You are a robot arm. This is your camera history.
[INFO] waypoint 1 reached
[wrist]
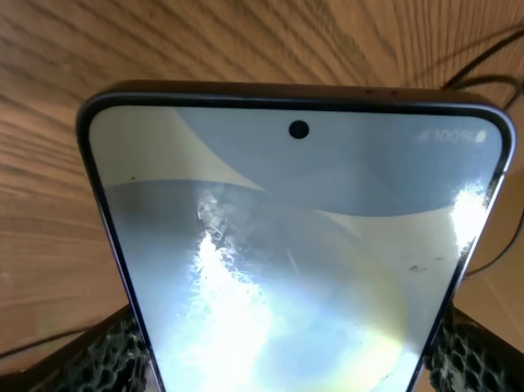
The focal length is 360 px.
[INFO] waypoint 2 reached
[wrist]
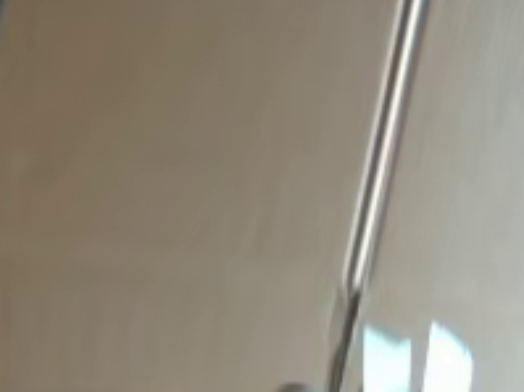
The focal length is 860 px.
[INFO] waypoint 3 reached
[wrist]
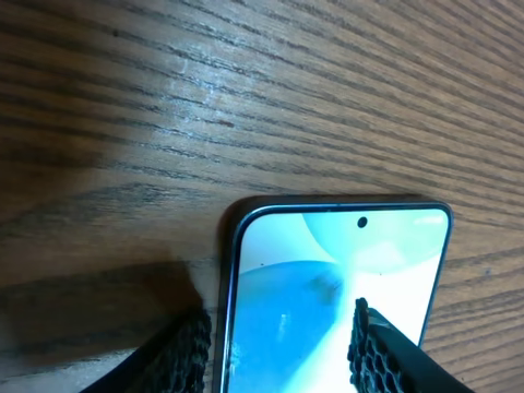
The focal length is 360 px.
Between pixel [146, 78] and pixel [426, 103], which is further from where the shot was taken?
Pixel [426, 103].
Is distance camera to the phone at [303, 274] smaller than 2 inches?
No.
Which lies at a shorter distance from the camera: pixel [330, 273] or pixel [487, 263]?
Pixel [330, 273].
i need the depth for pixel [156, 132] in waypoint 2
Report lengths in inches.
About 34.7 inches.
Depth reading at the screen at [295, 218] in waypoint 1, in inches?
About 2.9 inches.
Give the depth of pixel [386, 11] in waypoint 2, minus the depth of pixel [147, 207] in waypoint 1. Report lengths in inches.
31.1 inches.
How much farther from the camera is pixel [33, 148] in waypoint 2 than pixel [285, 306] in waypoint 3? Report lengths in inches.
30.6 inches.
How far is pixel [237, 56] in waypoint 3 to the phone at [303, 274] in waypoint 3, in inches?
About 2.3 inches.
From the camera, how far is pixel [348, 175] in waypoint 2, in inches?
About 36.0 inches.
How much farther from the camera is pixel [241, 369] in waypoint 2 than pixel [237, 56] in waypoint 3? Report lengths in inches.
35.4 inches.
